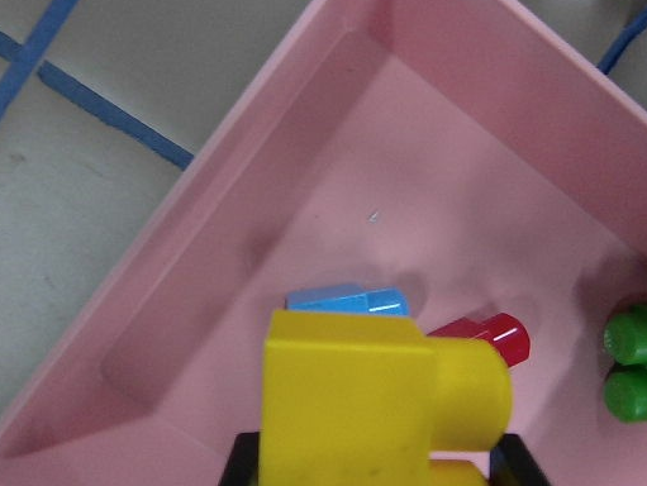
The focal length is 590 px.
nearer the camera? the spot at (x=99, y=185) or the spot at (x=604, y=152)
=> spot at (x=604, y=152)
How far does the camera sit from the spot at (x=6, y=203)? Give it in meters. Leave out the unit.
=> 0.292
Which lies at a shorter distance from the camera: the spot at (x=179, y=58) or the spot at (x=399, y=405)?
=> spot at (x=399, y=405)
